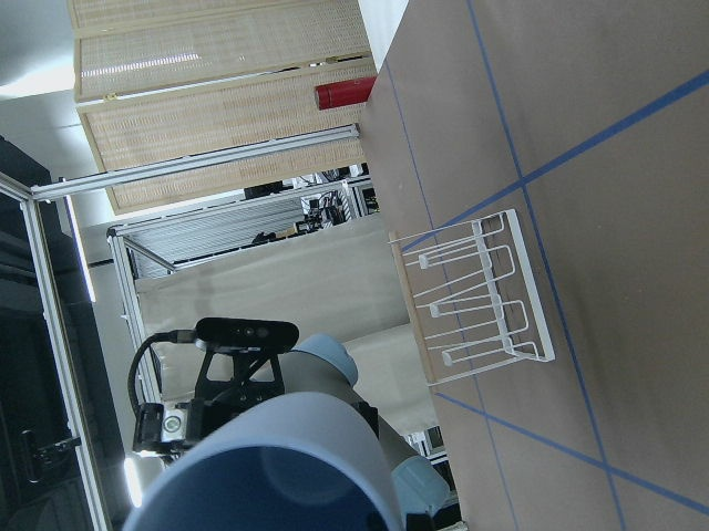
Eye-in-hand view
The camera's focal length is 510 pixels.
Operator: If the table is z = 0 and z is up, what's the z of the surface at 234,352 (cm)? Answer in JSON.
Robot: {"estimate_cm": 40.8}
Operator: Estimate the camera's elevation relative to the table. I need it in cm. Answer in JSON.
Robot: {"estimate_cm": 37.3}
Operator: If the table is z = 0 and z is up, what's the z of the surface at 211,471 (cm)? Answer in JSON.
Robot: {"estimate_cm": 40.3}
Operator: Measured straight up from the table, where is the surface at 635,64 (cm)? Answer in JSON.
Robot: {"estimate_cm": 0.0}
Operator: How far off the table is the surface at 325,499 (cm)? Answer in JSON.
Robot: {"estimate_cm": 36.8}
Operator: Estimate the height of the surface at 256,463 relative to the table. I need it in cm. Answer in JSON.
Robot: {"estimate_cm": 39.1}
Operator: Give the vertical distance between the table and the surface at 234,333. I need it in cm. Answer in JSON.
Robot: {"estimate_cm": 40.3}
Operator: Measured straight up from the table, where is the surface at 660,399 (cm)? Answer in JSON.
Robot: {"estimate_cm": 0.0}
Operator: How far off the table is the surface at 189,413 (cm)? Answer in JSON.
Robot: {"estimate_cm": 44.5}
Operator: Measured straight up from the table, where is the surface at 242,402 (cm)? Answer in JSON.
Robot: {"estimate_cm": 40.9}
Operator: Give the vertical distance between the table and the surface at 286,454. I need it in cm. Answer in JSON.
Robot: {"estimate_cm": 37.9}
